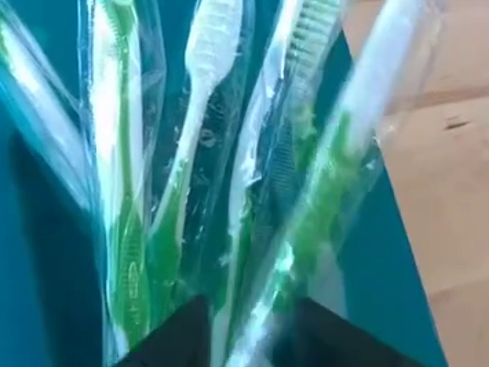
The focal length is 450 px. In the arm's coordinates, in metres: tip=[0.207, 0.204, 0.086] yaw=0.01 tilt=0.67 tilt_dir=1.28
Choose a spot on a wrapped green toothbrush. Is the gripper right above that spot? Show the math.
Wrapped green toothbrush: at (269, 337)
Where the gripper would land: (250, 322)
Error right in the image ~ 0.004 m
Error up in the image ~ -0.003 m
Image right, in the arm's axes = (cos(yaw), sin(yaw)) = (cos(0.01), sin(0.01)) = (1.000, 0.010)
Image up, in the arm's axes = (-sin(yaw), cos(yaw)) = (-0.010, 1.000)
Move = error right * image right + error up * image up = 0.004 * (1.000, 0.010) + (-0.003) * (-0.010, 1.000) = (0.004, -0.003) m
New position = tip + move = (0.207, 0.204) + (0.004, -0.003) = (0.211, 0.201) m
Distance to move = sqrt(0.004**2 + (-0.003)**2) = 0.005 m
Lined up (within 0.02 m)? 0.005 < 0.02, so yes
